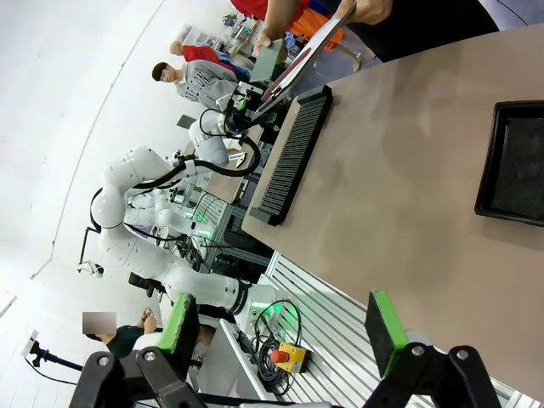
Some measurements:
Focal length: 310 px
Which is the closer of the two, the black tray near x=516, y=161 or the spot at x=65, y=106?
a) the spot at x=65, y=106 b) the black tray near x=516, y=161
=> b
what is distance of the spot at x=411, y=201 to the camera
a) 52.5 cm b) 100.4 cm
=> a
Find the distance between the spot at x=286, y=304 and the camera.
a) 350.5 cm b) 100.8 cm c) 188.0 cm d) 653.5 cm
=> b
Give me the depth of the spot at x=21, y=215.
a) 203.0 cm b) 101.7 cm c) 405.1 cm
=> c
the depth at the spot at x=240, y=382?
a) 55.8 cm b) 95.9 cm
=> b
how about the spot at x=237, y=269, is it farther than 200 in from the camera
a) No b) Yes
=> a
